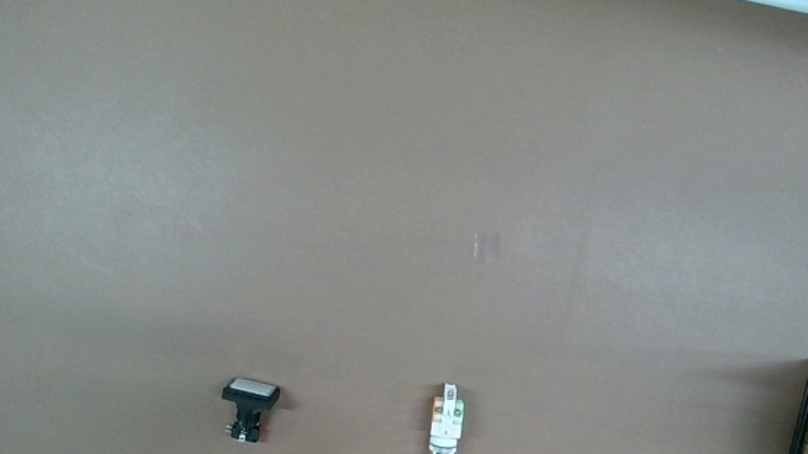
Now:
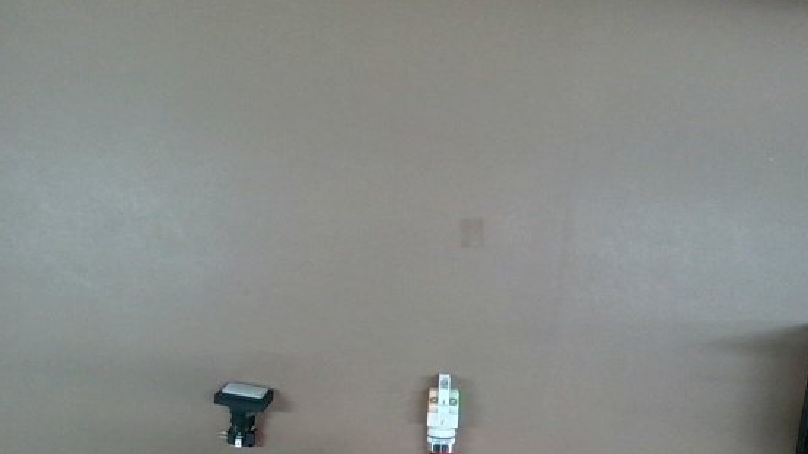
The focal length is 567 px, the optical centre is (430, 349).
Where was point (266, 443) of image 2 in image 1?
[269, 439]
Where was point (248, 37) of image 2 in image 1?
[279, 34]
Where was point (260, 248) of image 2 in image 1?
[276, 247]
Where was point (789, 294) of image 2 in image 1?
[789, 330]
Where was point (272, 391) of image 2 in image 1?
[278, 390]
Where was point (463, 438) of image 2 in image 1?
[463, 448]
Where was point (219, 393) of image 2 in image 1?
[227, 388]
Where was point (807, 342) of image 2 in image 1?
[802, 377]
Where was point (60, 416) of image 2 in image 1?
[65, 399]
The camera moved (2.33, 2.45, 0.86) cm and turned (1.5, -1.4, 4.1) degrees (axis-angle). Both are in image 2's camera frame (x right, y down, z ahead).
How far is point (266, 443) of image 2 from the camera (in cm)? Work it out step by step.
In image 1: (269, 439)
Lens distortion: small
Corrected for the turn = (269, 439) rotated by (-1.5, 1.4, -4.1) degrees = (290, 464)
Parallax in x = 290 − 266 = 24 px
Pixels from centre = 290 − 430 = -140 px
Depth = (focal length × move right − pixels from centre × move ahead) ÷ parallax = (567 × 2.33 − (-140) × 0.86) ÷ 24 = (1321.11 − (-120.4)) ÷ 24 = 1441.51 ÷ 24 = 60.1 cm
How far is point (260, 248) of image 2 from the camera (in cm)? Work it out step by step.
In image 1: (276, 247)
Lens distortion: small
Corrected for the turn = (276, 247) rotated by (-1.5, 1.4, -4.1) degrees = (285, 273)
Parallax in x = 285 − 260 = 25 px
Pixels from centre = 285 − 430 = -145 px
Depth = (focal length × move right − pixels from centre × move ahead) ÷ parallax = (567 × 2.33 − (-145) × 0.86) ÷ 25 = (1321.11 − (-124.7)) ÷ 25 = 1445.81 ÷ 25 = 57.8 cm
